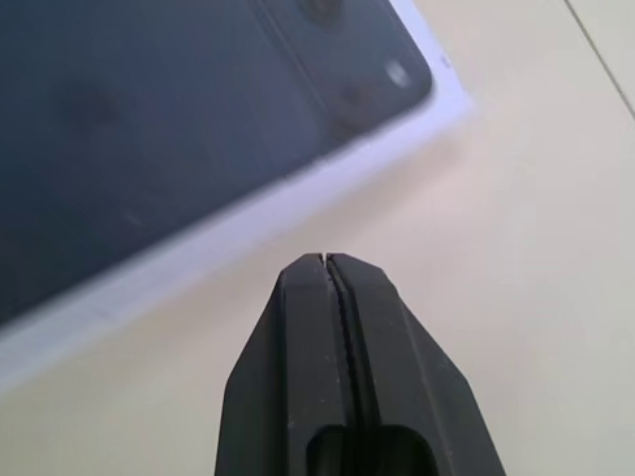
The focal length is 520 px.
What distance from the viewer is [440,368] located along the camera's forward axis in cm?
7.0

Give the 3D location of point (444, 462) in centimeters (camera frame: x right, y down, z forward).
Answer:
(1.4, 2.4, 5.7)

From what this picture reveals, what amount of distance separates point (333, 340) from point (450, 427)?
0.058ft

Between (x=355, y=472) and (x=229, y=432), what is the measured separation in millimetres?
16

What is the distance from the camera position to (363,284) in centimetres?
8.0

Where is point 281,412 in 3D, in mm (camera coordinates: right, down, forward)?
(-4, 20, 59)

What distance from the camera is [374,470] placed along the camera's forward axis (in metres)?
0.061

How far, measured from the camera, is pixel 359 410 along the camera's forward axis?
0.062m

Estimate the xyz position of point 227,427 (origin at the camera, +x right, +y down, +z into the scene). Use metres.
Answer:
(-0.011, 0.023, 0.062)

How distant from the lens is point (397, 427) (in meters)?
0.059

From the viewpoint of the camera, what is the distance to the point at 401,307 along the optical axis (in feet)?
0.252

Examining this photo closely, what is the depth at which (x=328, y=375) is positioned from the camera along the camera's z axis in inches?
2.49

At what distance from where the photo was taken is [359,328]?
2.80 inches

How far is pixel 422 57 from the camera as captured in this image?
156 millimetres
